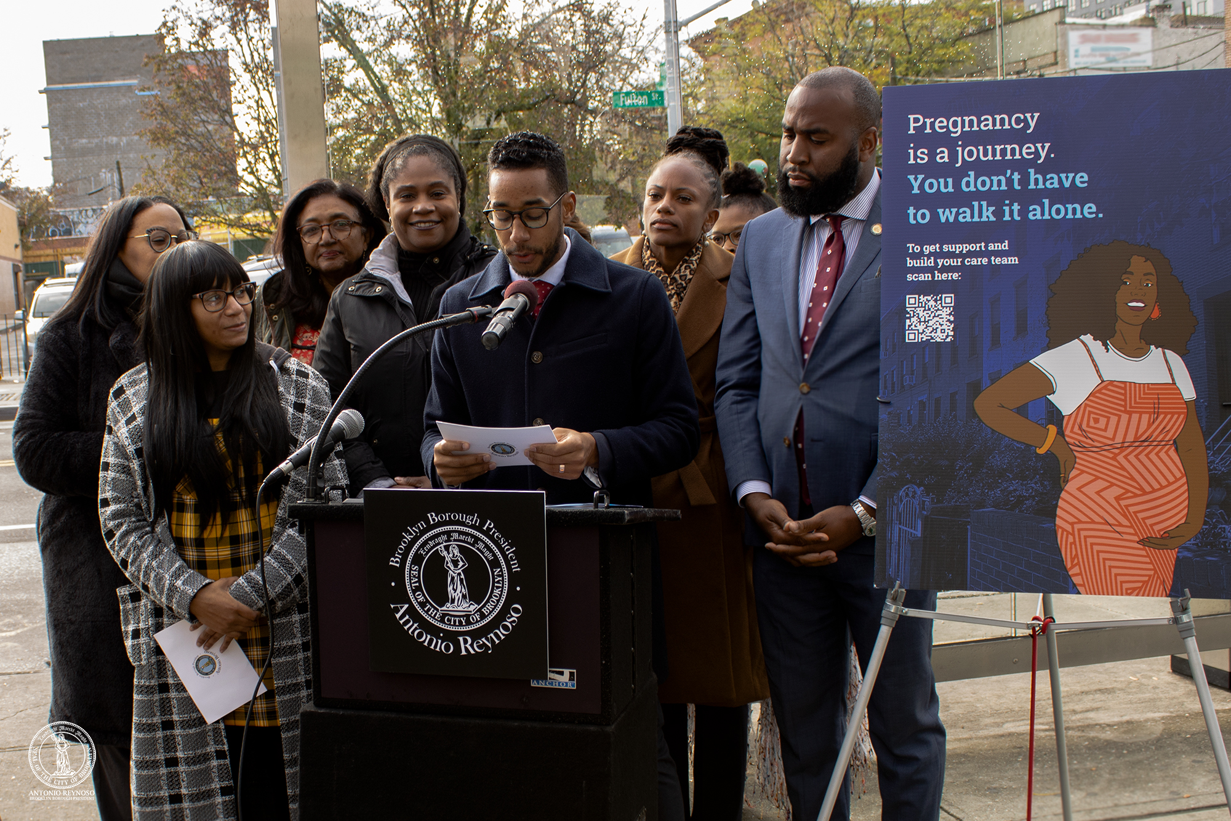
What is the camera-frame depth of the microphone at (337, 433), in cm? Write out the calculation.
Opposite edges: (271, 483), (356, 410)
Actual size across the line of sight ≈ 22.9 cm
Apparent size = √((356 - 271)² + (483 - 410)²) = 112 px
Focal length ≈ 910 px
Distance = focal length × actual size / apparent size = 910 × 22.9 / 112 = 186.1 cm
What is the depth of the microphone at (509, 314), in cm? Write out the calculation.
Opposite edges: (533, 284), (481, 341)
Actual size across the line of sight ≈ 15.1 cm
Apparent size = √((533 - 481)² + (341 - 284)²) = 77 px
Distance = focal length × actual size / apparent size = 910 × 15.1 / 77 = 178.5 cm
